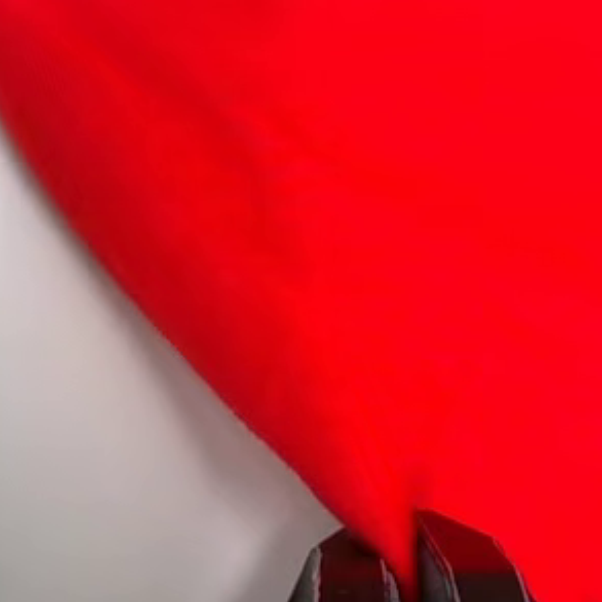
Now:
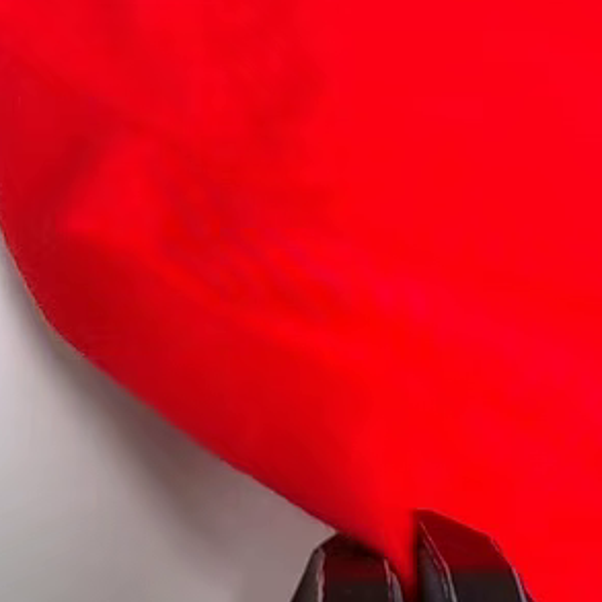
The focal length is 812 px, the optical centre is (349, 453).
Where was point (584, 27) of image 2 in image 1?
out of view
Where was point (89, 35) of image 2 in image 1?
out of view
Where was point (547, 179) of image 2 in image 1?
[410, 75]
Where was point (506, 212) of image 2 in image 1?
[354, 106]
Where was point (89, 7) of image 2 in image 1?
out of view
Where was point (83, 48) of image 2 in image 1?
out of view
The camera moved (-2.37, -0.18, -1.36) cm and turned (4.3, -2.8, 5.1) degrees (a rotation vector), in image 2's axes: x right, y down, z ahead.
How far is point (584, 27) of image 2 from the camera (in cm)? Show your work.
Same point in image 1: out of view, so can't triangulate
Estimated depth ≈ 15.2 cm
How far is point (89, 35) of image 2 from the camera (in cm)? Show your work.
Same point in image 1: out of view, so can't triangulate
Estimated depth ≈ 12.8 cm
